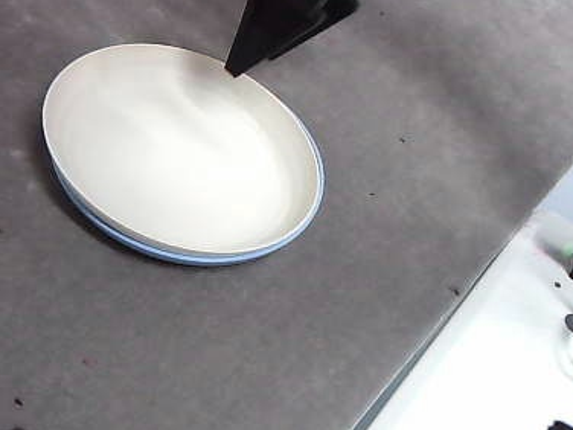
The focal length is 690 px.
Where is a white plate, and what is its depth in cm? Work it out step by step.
Pixel: (180, 156)
Edge pixels: (51, 88), (307, 223)
Apparent span = sqrt((307 - 51)^2 + (223 - 88)^2) = 289 px
Physical span: about 20.7 cm
Distance = focal length * physical span / apparent span = 690 * 20.7 / 289 = 49.4 cm
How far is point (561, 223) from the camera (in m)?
0.612
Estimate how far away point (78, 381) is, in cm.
41.1
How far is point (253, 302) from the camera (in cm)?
48.0
